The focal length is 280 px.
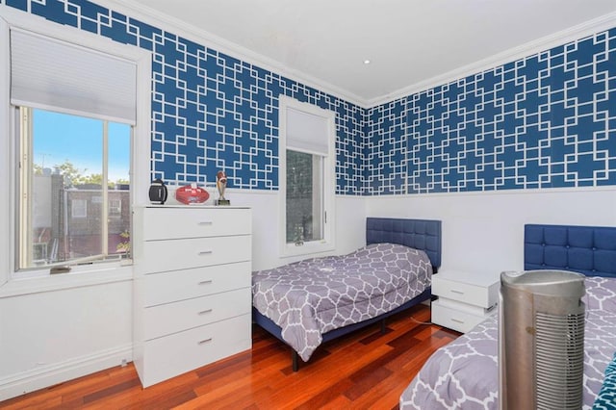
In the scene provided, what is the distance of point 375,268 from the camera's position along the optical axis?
292cm

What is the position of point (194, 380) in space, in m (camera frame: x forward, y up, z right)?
(1.99, -1.24, -0.80)

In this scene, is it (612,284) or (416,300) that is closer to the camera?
(612,284)

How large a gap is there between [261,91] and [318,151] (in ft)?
3.41

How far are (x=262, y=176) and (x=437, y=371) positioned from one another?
2350 mm

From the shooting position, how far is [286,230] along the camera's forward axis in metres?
3.38

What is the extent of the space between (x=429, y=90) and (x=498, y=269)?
2.21 meters

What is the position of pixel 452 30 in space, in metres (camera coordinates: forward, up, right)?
(2.52, 1.56, 1.30)

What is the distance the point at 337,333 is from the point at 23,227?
2.39 m

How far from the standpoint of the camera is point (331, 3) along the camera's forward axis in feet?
7.18

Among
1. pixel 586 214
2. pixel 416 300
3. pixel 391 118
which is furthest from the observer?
pixel 391 118

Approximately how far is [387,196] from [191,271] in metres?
2.78

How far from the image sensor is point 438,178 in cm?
340

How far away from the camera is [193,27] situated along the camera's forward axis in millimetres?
2518

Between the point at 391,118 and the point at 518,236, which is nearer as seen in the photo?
the point at 518,236

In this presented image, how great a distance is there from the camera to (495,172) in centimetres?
295

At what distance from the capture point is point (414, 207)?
3633 millimetres

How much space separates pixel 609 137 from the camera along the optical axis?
7.65 ft

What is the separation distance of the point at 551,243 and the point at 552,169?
0.69m

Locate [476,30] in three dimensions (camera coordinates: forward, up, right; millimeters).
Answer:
(2520, 1563, 1511)

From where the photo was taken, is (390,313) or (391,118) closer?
(390,313)

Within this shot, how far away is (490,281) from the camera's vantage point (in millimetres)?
2711

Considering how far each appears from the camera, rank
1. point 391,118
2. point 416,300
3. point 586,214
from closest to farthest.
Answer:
1. point 586,214
2. point 416,300
3. point 391,118
